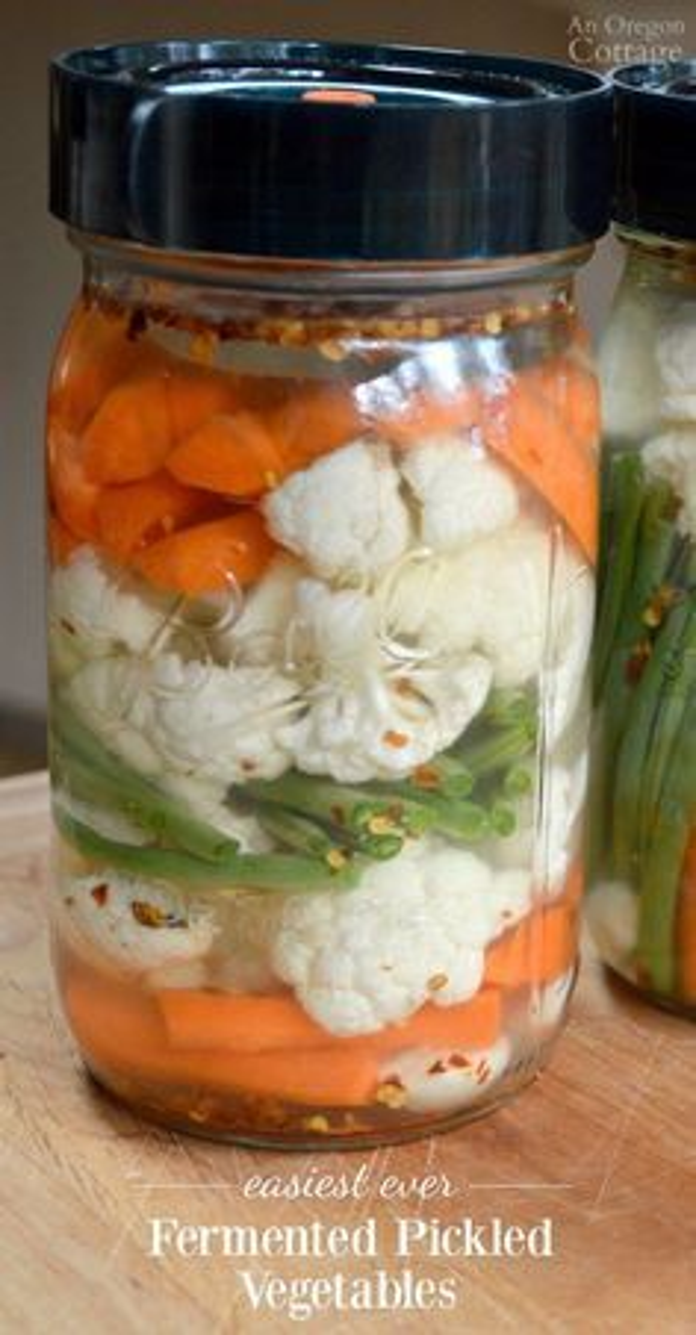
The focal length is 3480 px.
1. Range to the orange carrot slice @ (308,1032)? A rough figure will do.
The camera is 60 cm from the orange carrot slice @ (308,1032).
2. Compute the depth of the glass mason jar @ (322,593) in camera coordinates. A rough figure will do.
The glass mason jar @ (322,593) sits about 58 cm away.
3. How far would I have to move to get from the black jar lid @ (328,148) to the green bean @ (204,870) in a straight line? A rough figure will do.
Estimated: 13 cm.
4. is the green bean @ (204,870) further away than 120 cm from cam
No.
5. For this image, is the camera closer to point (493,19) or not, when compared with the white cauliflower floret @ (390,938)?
No.
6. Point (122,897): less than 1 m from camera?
Yes.
